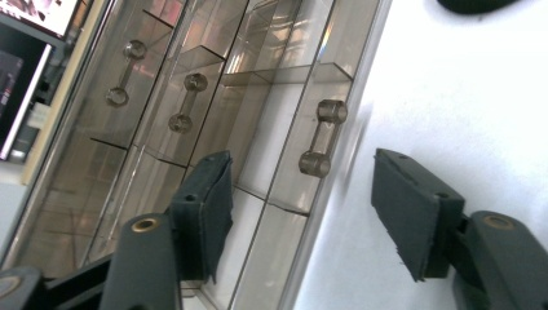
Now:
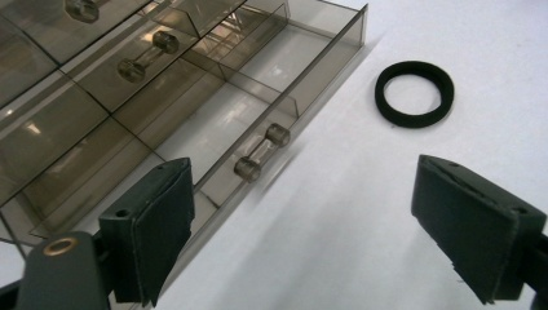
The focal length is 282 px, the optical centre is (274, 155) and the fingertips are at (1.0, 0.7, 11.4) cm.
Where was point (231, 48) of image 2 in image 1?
[260, 48]
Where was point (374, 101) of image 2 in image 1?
[440, 1]
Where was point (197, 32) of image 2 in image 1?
[221, 57]
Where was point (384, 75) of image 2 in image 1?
out of view
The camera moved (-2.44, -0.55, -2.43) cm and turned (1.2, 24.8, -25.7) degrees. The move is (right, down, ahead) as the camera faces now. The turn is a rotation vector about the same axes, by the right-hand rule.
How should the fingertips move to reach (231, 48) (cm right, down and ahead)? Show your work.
Match in image 1: (260, 48)
Lens distortion: small
With the camera's turn undone = (260, 48) rotated by (-1.2, -24.8, 25.7) degrees = (186, 23)
Shift in x = 186 - 231 = -45 px
Pixels from centre = 186 - 274 = -88 px
Depth = (focal length * move right - pixels from centre * move ahead) / shift = (282 * (-2.44) - (-88) * (-2.43)) / (-45) = (-688.08 - 213.84) / (-45) = -901.92 / (-45) = 20.0 cm
Right of the camera = (x - centre x) * depth / focal length = (231 - 274) * 20.0 / 282 = -3.0 cm
Down from the camera = (y - centre y) * depth / focal length = (48 - 155) * 20.0 / 282 = -7.6 cm
Offset = (right, down, depth) - fingertips = (-3.0, -7.6, 20.0) - (1.0, 0.7, 11.4) = (-4.0, -8.3, 8.6) cm
Between the fingers? no
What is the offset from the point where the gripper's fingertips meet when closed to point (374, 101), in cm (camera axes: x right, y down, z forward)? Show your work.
Match in image 1: (440, 1)
Lens distortion: small
With the camera's turn undone = (440, 1) rotated by (-1.2, -24.8, 25.7) degrees = (343, 81)
Shift in x = 343 - 374 = -31 px
Pixels from centre = 343 - 274 = 69 px
Depth = (focal length * move right - pixels from centre * move ahead) / shift = (282 * (-2.44) - 69 * (-2.43)) / (-31) = (-688.08 - (-167.67)) / (-31) = -520.41 / (-31) = 16.8 cm
Right of the camera = (x - centre x) * depth / focal length = (374 - 274) * 16.8 / 282 = 6.0 cm
Down from the camera = (y - centre y) * depth / focal length = (101 - 155) * 16.8 / 282 = -3.2 cm
Offset = (right, down, depth) - fingertips = (6.0, -3.2, 16.8) - (1.0, 0.7, 11.4) = (5.0, -3.9, 5.4) cm
Between the fingers? no
